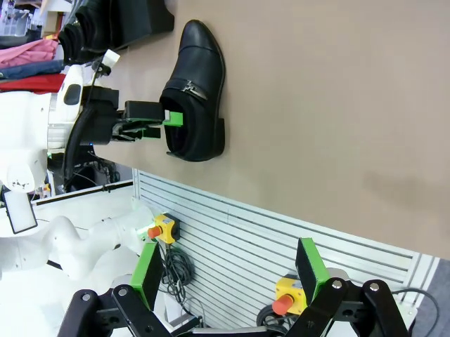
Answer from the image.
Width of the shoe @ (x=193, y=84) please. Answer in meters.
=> 0.101 m
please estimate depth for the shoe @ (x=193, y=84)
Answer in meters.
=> 0.404 m
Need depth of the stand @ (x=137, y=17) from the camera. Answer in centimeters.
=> 47.6 cm
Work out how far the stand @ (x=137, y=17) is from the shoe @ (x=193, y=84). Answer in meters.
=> 0.260 m
